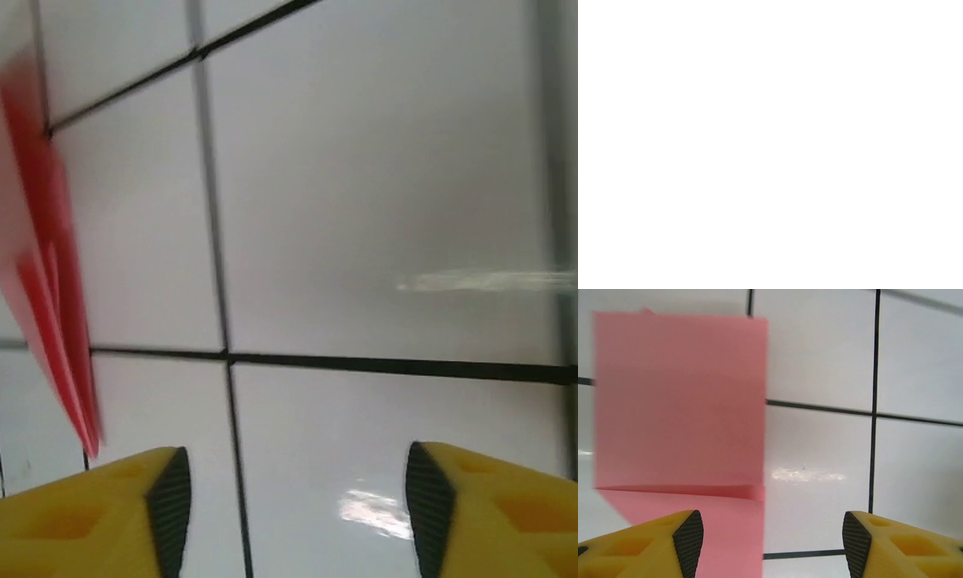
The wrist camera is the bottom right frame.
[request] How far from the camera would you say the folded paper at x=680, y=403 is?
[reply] The camera is 14.4 centimeters from the folded paper at x=680, y=403.
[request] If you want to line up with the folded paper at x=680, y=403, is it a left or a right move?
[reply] Confirmed: left.
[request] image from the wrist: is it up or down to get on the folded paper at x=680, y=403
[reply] Should be up.
